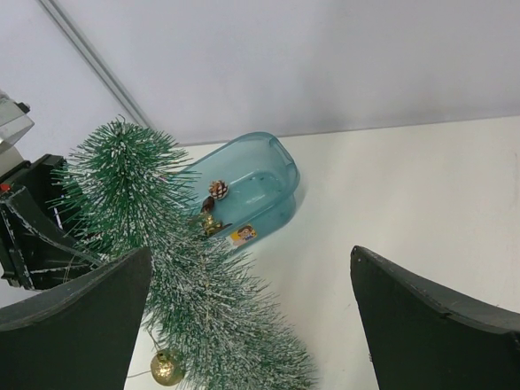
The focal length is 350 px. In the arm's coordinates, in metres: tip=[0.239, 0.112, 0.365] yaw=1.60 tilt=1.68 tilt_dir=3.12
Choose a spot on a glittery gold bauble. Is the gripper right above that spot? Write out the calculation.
Glittery gold bauble: pixel (168, 372)
Where the gripper would land: below the image
Offset right in the image ≈ -0.184 m
Offset up in the image ≈ 0.047 m
Image right, in the arm's axes = (cos(yaw), sin(yaw)) = (cos(1.60), sin(1.60)) = (-0.029, 1.000)
Image up, in the arm's axes = (-sin(yaw), cos(yaw)) = (-1.000, -0.029)
Move = offset right × image right + offset up × image up = -0.184 × (-0.029, 1.000) + 0.047 × (-1.000, -0.029) = (-0.042, -0.185) m
New position = tip + move = (0.239, 0.112) + (-0.042, -0.185) = (0.197, -0.073) m
Distance to move = √((-0.042)² + (-0.185)²) = 0.190 m
Lined up (within 0.02 m)? 0.190 ≥ 0.02, so no
